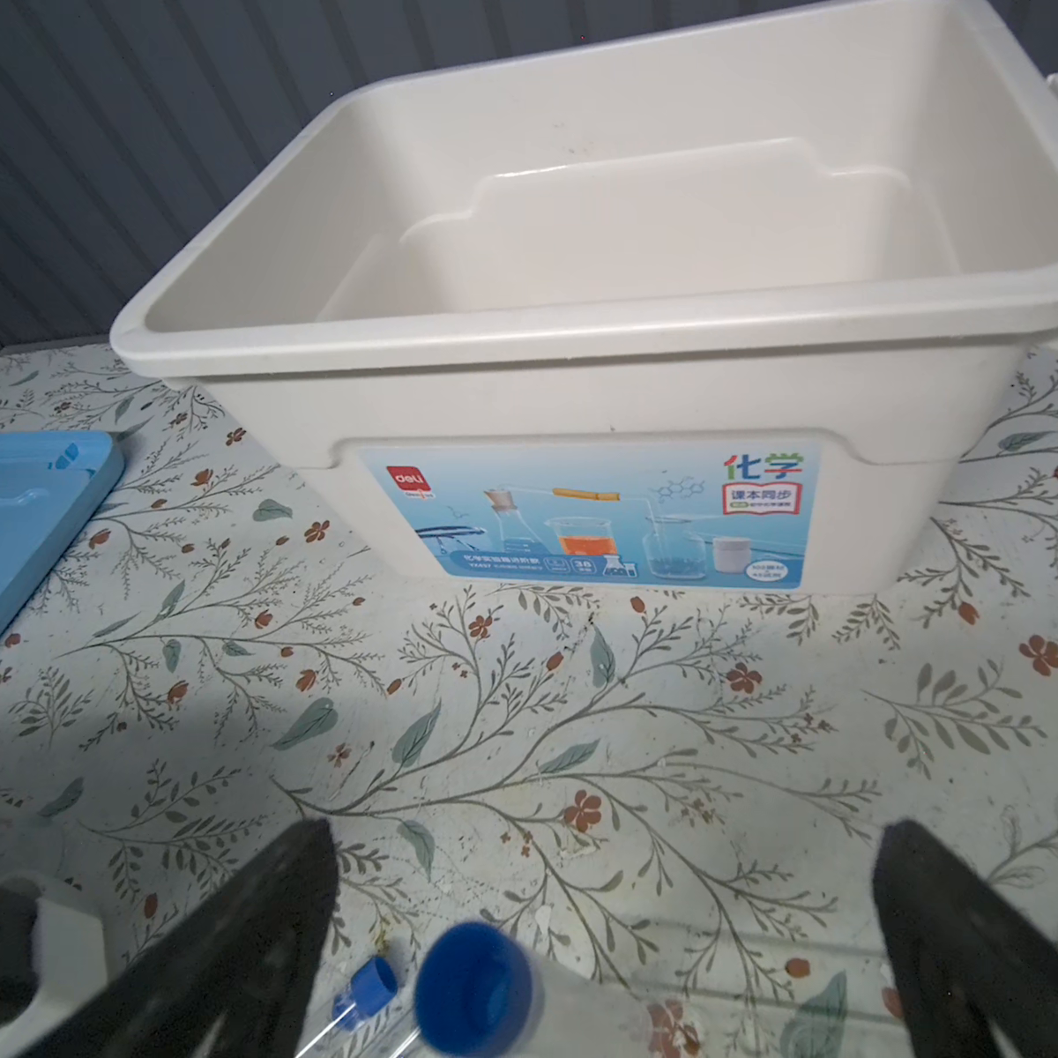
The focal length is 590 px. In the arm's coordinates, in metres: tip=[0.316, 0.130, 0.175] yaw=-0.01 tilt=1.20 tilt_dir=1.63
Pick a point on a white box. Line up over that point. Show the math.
White box: pixel (617, 345)
Going straight down, the gripper lands at: (677, 977)
Error right in the image ≈ 0.007 m, ignoring height (the point only appears left of the landing spot because of the viewpoint)
Error up in the image ≈ 0.116 m
Image right, in the arm's axes = (cos(yaw), sin(yaw)) = (cos(-0.01), sin(-0.01)) = (1.000, -0.010)
Image up, in the arm's axes = (-sin(yaw), cos(yaw)) = (0.010, 1.000)
Move = error right × image right + error up × image up = 0.007 × (1.000, -0.010) + 0.116 × (0.010, 1.000) = (0.008, 0.116) m
New position = tip + move = (0.316, 0.130) + (0.008, 0.116) = (0.324, 0.246) m
Length of the move = √(0.008² + 0.116²) = 0.116 m
Lined up before moving (within 0.02 m)? 0.116 ≥ 0.02, so no
